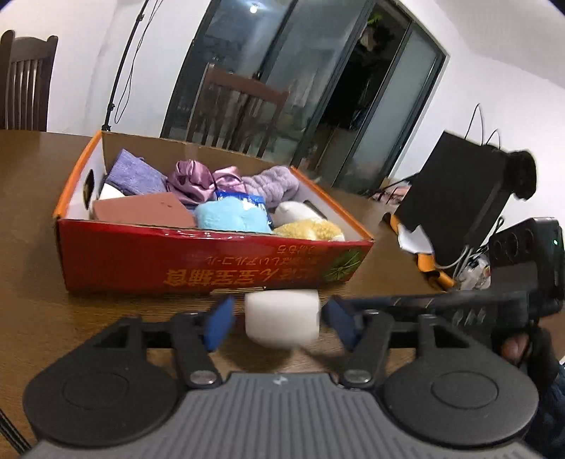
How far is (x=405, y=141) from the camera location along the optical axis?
2456 millimetres

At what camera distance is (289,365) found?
0.197 meters

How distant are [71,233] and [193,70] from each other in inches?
72.90

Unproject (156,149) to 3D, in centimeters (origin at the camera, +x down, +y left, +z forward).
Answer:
(-12.2, 17.7, 33.0)

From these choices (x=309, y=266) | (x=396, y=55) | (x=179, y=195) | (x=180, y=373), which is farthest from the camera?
(x=396, y=55)

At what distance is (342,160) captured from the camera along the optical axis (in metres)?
2.453

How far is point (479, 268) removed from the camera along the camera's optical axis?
0.444 m

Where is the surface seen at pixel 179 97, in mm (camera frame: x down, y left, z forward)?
(-977, 717, 1584)

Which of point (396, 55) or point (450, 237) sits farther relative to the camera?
point (396, 55)

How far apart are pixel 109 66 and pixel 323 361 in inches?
73.23

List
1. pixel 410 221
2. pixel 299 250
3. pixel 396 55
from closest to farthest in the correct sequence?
pixel 299 250, pixel 410 221, pixel 396 55

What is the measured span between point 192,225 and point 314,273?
0.457 feet

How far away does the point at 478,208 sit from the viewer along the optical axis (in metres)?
0.494

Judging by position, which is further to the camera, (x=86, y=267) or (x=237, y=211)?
(x=237, y=211)

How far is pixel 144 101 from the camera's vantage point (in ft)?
4.562

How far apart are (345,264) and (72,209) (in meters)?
0.285

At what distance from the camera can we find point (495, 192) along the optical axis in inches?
18.43

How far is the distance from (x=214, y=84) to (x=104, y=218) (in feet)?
3.417

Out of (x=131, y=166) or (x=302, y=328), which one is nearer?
(x=302, y=328)

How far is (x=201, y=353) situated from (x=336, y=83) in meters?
2.285

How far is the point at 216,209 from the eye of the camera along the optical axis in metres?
0.262

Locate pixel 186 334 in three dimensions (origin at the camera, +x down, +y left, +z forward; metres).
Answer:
(0.034, 0.033, 0.083)

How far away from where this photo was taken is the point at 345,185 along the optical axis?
2.618 m
